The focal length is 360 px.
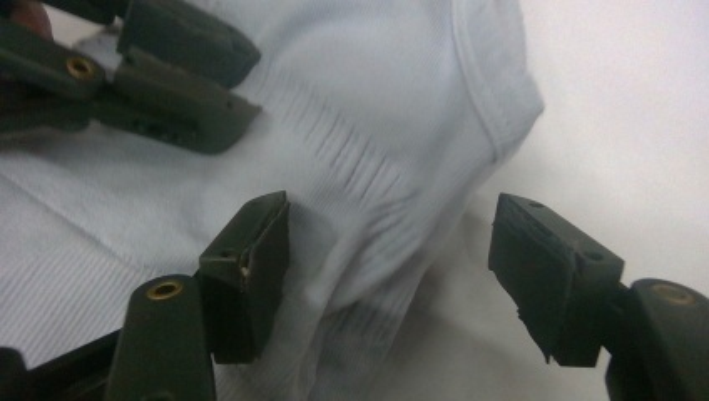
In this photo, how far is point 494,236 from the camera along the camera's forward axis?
0.095 m

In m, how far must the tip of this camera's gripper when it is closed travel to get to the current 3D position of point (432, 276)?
0.031

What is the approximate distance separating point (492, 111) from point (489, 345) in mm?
75

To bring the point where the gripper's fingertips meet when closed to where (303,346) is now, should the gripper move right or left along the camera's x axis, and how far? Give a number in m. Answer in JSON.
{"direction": "left", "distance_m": 0.020}

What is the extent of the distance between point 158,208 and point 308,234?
6.5cm

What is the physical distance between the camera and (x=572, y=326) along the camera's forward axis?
0.227 ft

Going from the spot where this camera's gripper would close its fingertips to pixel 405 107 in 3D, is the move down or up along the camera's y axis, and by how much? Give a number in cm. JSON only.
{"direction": "up", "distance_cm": 3.5}

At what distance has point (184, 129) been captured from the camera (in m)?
0.116

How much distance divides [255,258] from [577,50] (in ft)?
0.529

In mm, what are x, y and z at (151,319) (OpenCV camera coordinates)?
(-32, 19, 57)

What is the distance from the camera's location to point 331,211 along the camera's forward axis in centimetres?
9.7

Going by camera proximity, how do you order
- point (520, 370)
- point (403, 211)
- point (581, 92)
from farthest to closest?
point (581, 92) → point (520, 370) → point (403, 211)

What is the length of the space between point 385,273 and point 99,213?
102 mm

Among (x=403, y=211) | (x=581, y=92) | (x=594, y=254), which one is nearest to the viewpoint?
(x=594, y=254)

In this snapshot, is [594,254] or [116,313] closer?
[594,254]

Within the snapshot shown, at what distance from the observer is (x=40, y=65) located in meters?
0.086

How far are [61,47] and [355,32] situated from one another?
85 millimetres

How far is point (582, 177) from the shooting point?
0.447 feet

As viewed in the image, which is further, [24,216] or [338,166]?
[24,216]

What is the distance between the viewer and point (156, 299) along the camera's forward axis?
0.200 feet

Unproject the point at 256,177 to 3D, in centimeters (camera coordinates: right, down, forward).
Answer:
(-3.4, -0.8, 12.7)

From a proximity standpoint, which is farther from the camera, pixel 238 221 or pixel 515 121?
pixel 515 121

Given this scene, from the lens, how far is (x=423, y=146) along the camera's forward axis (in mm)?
102

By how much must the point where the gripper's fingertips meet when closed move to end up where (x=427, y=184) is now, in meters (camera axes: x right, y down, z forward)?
(0.010, -0.010, -0.021)

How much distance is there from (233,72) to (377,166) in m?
0.073

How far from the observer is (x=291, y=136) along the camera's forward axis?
127mm

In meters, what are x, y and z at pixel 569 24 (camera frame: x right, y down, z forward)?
(0.095, -0.078, 0.159)
